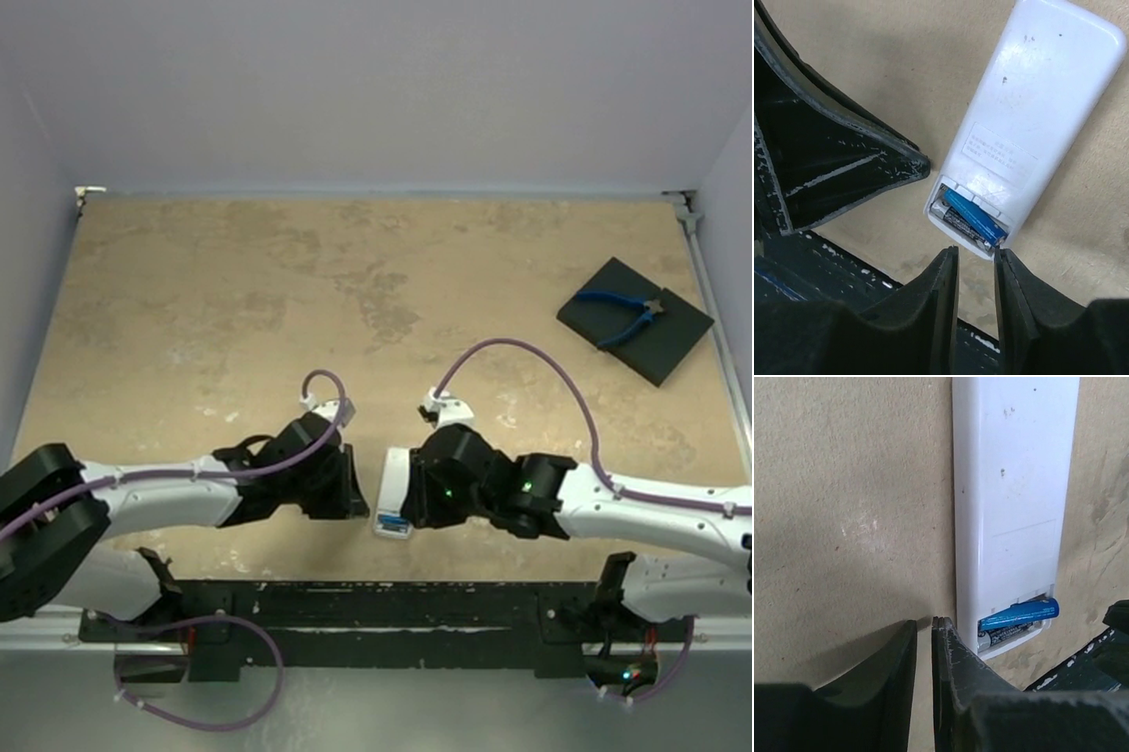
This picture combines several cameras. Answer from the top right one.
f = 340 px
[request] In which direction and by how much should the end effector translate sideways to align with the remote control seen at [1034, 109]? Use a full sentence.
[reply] The TCP must translate sideways to align with the remote control seen at [1034, 109], by 3 cm right.
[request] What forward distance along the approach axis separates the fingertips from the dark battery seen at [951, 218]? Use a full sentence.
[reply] Only counting the approach direction, the dark battery seen at [951, 218] is forward of the fingertip plane by 4 cm.
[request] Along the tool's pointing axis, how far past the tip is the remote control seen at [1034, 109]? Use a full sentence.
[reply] To be level with the remote control seen at [1034, 109], the gripper must still advance 5 cm.
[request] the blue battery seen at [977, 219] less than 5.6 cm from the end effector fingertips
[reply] yes
